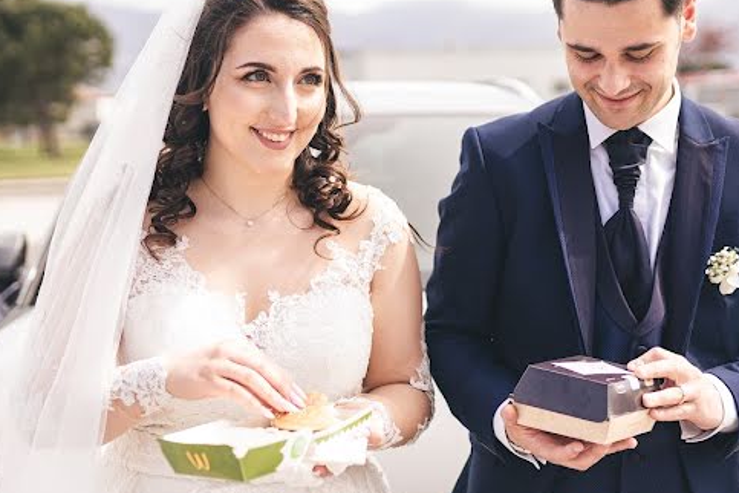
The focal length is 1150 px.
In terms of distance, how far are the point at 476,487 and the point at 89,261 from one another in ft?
2.64

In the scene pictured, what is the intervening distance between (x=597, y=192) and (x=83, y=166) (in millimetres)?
1179

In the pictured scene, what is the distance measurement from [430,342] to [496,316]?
126 millimetres

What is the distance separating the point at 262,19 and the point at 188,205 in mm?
389

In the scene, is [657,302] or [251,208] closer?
[657,302]

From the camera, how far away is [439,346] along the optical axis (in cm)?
199

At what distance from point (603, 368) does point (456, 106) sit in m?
2.56

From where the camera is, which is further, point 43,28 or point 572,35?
point 43,28

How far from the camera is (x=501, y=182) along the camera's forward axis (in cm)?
193

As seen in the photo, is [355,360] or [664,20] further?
[355,360]

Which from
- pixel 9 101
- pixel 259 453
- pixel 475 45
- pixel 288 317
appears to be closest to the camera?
pixel 259 453

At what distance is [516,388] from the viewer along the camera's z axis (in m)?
1.73

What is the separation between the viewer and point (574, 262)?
1839mm

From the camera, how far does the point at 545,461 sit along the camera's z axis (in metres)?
1.79

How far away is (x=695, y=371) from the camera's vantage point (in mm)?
1727

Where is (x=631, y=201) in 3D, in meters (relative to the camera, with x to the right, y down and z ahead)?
(0.42, -0.07, 1.85)

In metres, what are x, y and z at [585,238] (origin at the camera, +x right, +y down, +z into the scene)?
(0.35, -0.01, 1.85)

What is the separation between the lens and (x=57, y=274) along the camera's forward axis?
213 cm

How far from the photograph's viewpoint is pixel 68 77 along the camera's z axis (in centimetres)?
6856

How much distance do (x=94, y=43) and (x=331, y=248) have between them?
71123 millimetres

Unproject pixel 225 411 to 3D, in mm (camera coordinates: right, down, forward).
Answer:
(-252, 288, 2022)

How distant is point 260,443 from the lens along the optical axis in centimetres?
171

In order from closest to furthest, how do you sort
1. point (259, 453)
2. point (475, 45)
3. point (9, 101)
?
point (259, 453)
point (475, 45)
point (9, 101)
